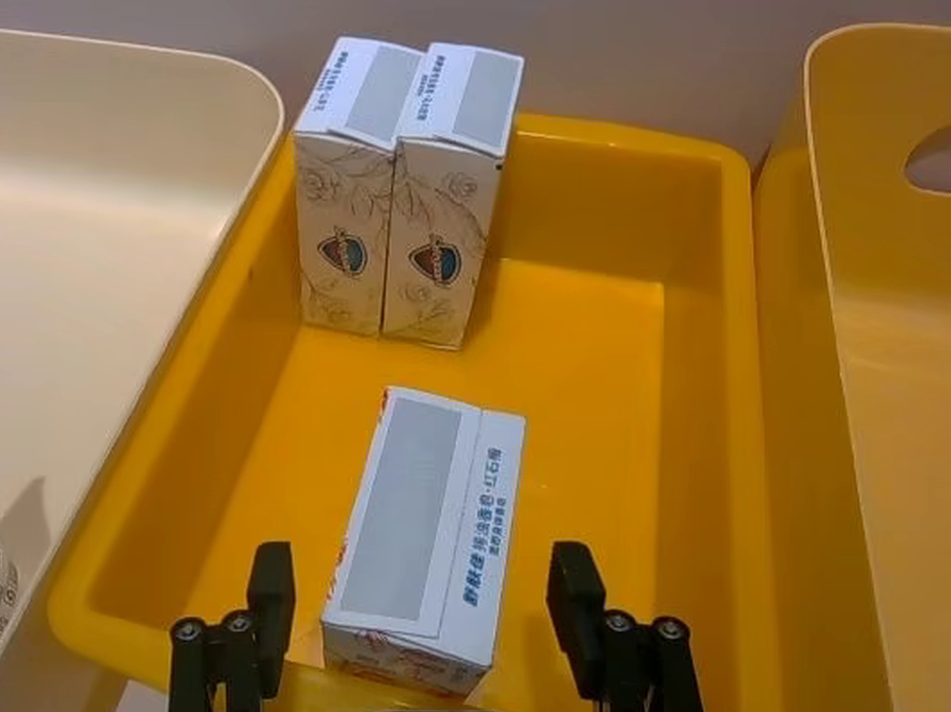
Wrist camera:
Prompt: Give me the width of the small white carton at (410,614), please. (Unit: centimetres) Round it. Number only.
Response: 3

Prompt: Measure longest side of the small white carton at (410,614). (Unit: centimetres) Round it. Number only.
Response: 7

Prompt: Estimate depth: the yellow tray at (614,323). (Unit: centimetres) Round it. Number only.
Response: 32

